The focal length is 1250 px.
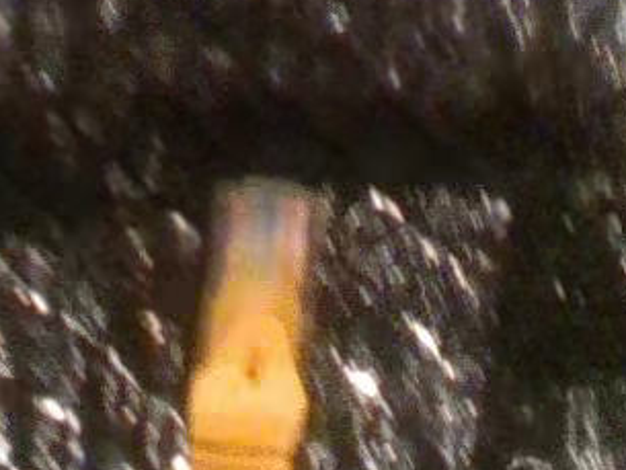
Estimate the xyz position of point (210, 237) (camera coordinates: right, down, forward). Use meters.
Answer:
(-0.011, 0.000, 0.137)

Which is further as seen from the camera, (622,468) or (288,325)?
(622,468)

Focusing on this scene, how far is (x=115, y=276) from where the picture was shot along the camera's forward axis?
0.136 meters

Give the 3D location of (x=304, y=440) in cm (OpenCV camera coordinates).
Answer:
(-0.1, 2.4, 14.7)

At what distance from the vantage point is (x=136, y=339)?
0.457 feet

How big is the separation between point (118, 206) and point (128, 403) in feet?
0.078

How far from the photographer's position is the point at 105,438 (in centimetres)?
14.3

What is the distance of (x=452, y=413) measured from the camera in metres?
0.149

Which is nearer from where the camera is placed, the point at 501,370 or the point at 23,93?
the point at 23,93

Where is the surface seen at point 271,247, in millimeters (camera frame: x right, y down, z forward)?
(-4, 1, 135)

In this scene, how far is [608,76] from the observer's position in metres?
0.137

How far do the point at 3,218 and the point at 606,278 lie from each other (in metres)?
0.068

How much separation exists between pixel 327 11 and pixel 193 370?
0.131 ft

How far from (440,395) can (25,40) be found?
0.063 metres

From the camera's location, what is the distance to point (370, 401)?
0.481 ft

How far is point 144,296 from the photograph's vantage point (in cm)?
13.8

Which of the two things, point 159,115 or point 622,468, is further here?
point 622,468

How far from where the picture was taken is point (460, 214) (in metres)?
0.140

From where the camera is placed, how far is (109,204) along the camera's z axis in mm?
133

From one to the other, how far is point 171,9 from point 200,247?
0.087ft

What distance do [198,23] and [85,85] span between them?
0.044 ft
